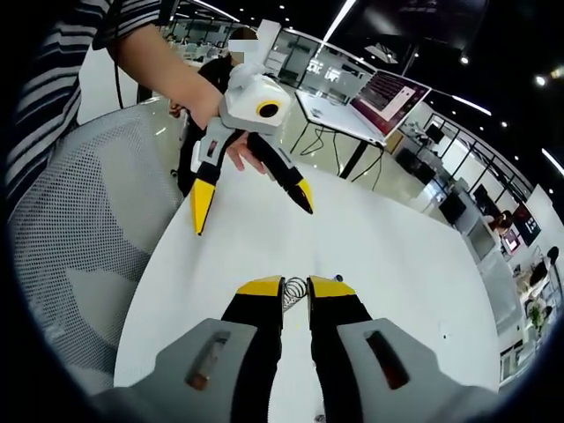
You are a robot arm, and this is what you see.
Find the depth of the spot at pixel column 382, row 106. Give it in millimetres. 577mm
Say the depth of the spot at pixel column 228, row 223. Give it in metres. 0.304m
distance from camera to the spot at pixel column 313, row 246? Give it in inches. 13.5in
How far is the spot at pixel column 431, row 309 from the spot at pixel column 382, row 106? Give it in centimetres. 69.7cm
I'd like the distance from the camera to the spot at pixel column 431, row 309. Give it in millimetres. 317mm
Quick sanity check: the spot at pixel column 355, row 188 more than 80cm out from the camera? no
